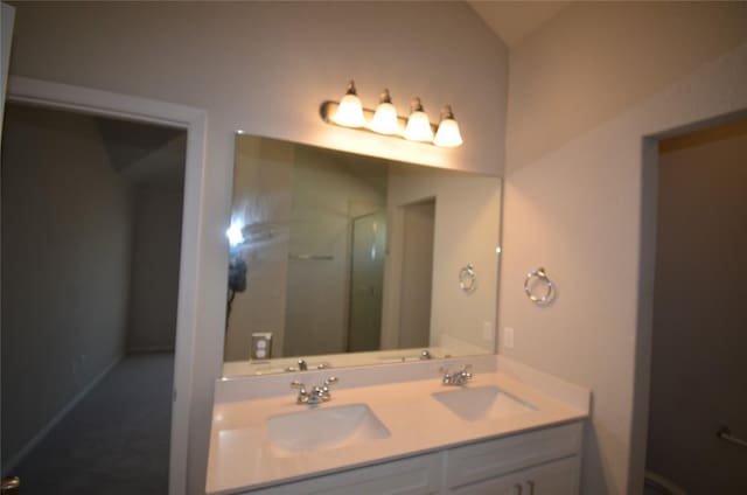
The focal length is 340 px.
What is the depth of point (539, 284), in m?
1.621
